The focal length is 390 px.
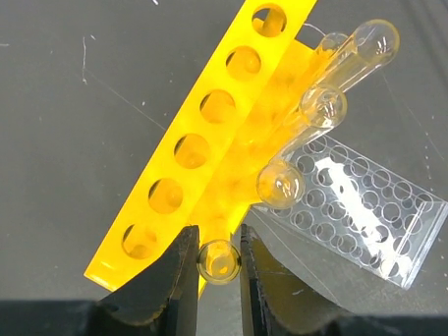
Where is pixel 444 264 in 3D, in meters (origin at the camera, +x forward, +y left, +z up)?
(0.327, -0.189, -0.083)

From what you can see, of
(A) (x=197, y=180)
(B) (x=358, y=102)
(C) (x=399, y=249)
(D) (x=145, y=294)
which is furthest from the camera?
(B) (x=358, y=102)

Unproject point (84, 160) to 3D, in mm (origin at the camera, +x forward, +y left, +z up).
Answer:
(324, 119, 6)

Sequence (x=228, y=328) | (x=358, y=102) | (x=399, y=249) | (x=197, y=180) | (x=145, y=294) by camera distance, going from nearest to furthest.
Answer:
(x=145, y=294) < (x=197, y=180) < (x=399, y=249) < (x=228, y=328) < (x=358, y=102)

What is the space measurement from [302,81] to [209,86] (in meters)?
0.10

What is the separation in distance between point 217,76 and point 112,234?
0.381 feet

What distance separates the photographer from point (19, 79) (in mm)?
328

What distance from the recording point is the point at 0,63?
32.9 centimetres

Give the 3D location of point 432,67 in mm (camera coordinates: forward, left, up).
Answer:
(341, -183, 88)

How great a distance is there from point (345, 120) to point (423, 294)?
0.538ft

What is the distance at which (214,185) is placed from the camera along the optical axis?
1.018 ft

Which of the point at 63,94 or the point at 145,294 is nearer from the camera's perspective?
the point at 145,294

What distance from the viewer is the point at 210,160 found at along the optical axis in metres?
0.24

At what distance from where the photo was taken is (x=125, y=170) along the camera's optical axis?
0.32 metres

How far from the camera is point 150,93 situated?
330 millimetres

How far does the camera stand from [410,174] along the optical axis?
33.3 centimetres

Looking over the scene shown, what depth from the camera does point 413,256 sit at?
11.52 inches

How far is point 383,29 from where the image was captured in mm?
144

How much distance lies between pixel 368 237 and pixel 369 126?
0.10 meters

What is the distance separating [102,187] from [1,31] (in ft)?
0.53

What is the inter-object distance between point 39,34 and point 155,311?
1.098 feet

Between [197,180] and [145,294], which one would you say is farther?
[197,180]

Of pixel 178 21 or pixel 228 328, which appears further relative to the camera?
pixel 178 21
